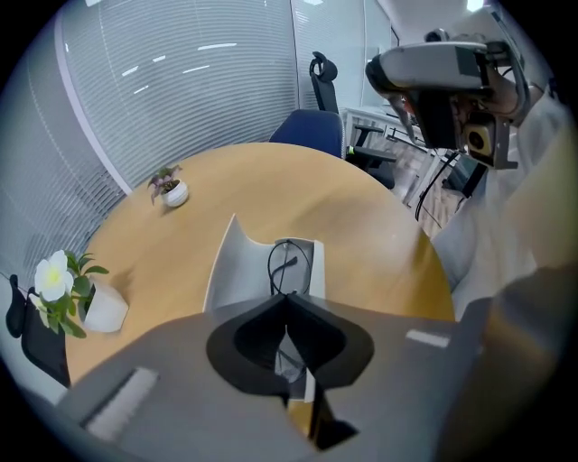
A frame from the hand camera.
Tell me how far into the scene the spot at pixel <219, 181> sits, measured from the camera. Give it in cm. A rough figure will do. Return JSON.
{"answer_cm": 30}
Estimate how far from the lens the spot at pixel <198, 189> is. Give it in cm. A rough figure will do. Return JSON.
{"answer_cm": 30}
what depth is the spot at pixel <279, 145> at
Give it in cm. A rough figure will do. Return JSON.
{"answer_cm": 41}
The spot at pixel <356, 217> is how far from the camera (cm)? A rough figure will do. Return JSON.
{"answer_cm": 20}
the spot at pixel <330, 252> further than 30 centimeters from cam
Return JSON.
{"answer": false}
Estimate the distance between the camera and the spot at pixel <342, 169>. Give it in cm. A rough figure will do. Return JSON.
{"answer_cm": 29}
I need to know if the spot at pixel <264, 269> is closer than 10 centimeters to the camera. Return JSON.
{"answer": false}
